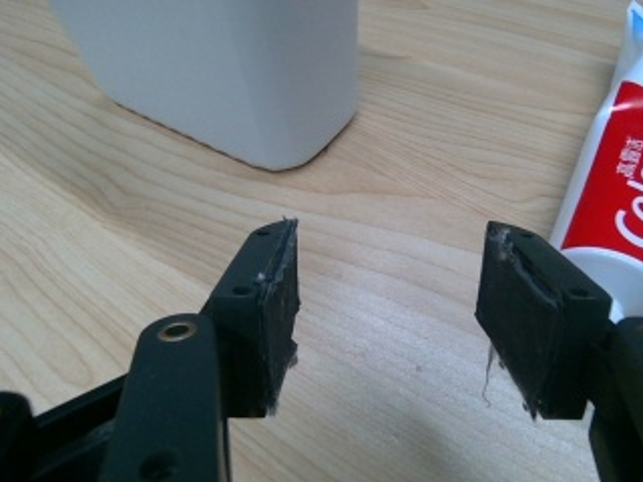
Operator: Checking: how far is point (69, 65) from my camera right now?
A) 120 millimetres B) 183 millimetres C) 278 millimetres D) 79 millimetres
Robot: C
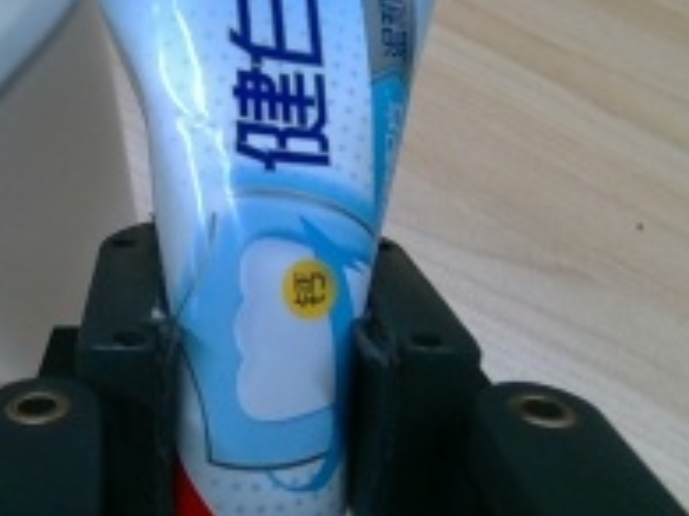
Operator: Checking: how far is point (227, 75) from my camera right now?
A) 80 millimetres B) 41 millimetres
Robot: A
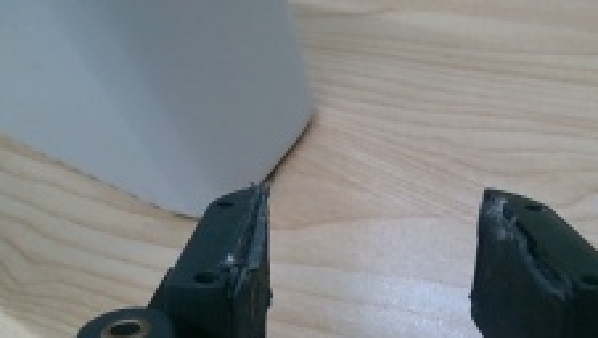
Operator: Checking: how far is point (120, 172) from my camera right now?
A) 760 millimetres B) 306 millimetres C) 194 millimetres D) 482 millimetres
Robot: C
